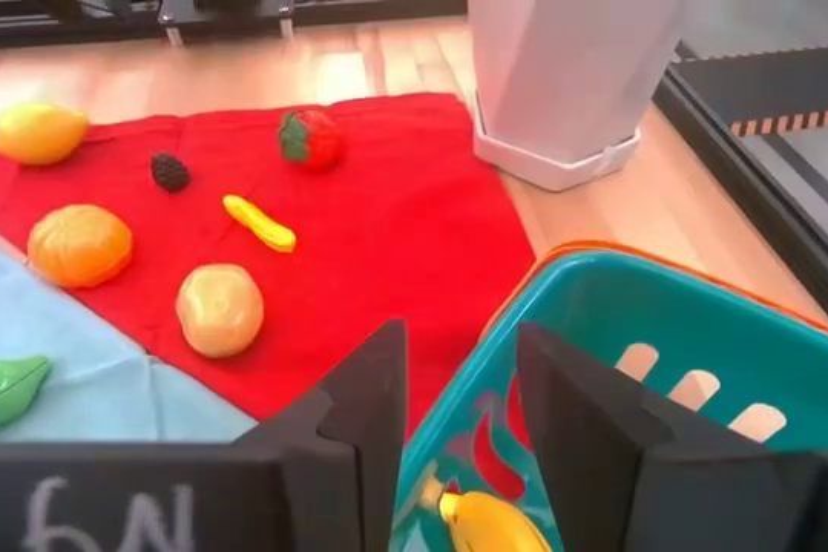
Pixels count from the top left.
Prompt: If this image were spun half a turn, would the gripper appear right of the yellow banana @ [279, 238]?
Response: no

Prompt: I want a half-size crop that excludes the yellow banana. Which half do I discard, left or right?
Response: left

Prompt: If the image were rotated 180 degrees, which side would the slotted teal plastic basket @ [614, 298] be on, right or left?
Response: left

